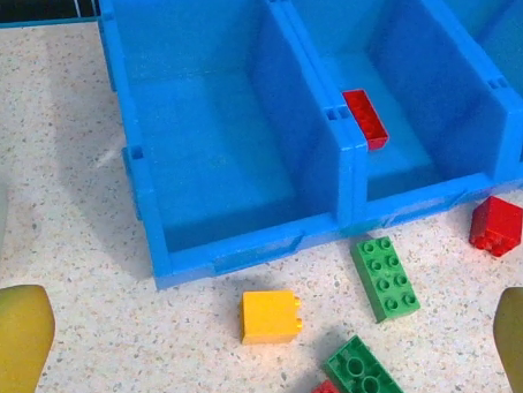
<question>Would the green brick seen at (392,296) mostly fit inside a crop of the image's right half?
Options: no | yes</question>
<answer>yes</answer>
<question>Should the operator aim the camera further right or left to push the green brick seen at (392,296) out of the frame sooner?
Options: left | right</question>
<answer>left</answer>
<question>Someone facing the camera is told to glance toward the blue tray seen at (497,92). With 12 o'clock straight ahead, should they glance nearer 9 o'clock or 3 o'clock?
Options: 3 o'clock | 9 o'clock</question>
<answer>9 o'clock</answer>
